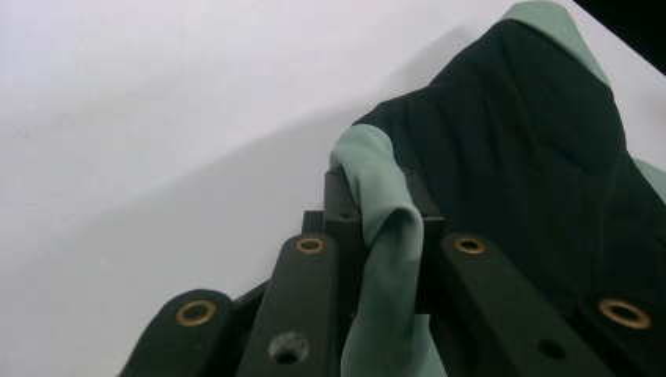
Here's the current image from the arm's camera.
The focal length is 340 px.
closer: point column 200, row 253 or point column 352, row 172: Point column 352, row 172.
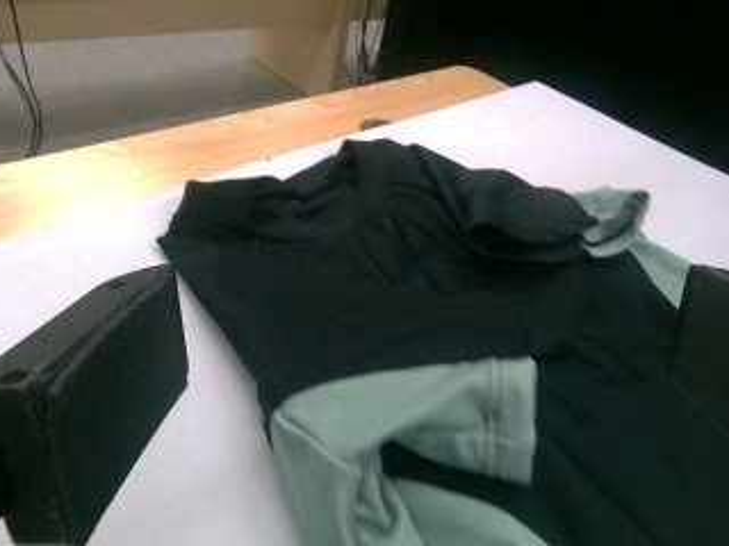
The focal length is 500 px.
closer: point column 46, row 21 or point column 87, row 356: Point column 87, row 356.
